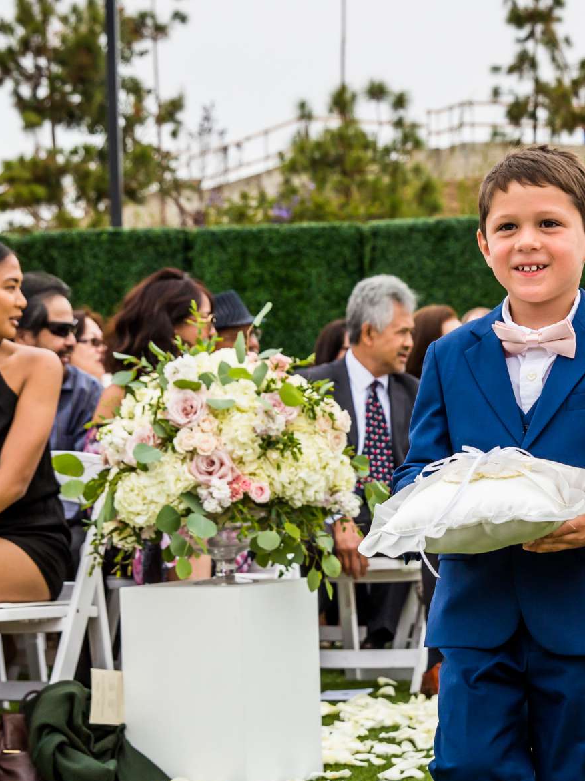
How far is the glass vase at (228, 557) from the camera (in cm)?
428.9
